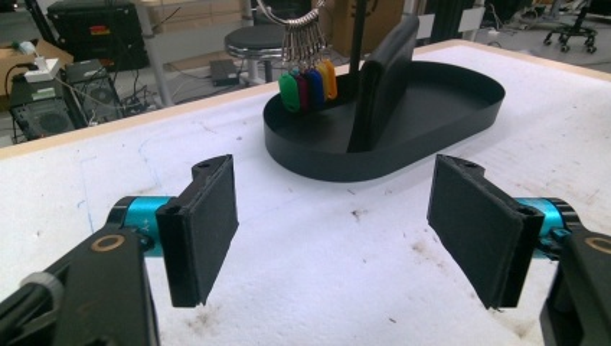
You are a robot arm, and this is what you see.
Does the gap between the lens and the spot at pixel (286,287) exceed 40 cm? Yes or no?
No
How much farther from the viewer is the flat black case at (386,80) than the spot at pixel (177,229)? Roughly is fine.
19 cm
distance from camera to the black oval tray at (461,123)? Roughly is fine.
31 cm
